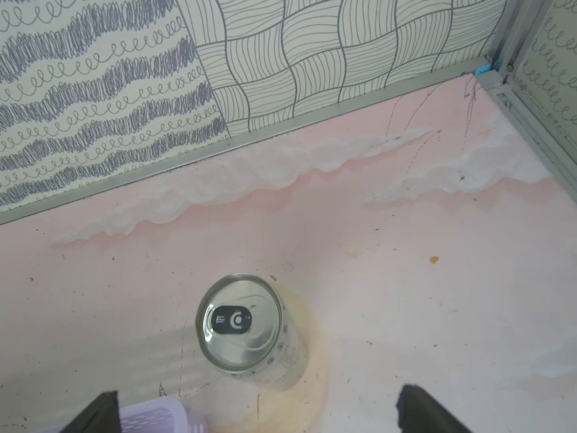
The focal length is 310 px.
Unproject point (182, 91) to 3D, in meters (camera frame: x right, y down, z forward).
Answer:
(-0.139, -0.150, 0.398)

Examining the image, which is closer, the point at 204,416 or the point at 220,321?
the point at 220,321

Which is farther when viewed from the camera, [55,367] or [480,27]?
[480,27]

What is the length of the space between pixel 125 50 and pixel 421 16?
356 mm

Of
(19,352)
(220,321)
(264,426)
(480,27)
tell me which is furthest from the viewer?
(480,27)

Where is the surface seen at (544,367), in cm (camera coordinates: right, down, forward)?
(21.0, 11.8, 27.9)

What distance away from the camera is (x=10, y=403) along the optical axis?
0.314 m

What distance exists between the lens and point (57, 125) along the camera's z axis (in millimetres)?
385

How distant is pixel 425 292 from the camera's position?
0.319m

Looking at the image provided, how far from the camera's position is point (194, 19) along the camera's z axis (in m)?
0.337

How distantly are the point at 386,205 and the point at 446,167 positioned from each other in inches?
3.22

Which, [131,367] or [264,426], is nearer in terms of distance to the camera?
[264,426]

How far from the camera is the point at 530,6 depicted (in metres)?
0.411

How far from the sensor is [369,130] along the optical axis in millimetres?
426

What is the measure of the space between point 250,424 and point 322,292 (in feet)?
0.445

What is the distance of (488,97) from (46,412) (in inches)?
24.39

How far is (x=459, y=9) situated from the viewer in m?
0.419

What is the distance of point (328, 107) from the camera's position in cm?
47.5

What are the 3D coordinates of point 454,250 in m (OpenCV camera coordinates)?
(0.166, 0.032, 0.336)

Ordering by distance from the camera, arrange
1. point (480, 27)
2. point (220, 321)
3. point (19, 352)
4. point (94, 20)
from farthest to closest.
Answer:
point (480, 27) → point (19, 352) → point (94, 20) → point (220, 321)

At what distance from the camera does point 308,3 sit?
14.13 inches

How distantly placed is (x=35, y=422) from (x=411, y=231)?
17.57 inches

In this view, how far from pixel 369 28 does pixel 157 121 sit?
0.966ft
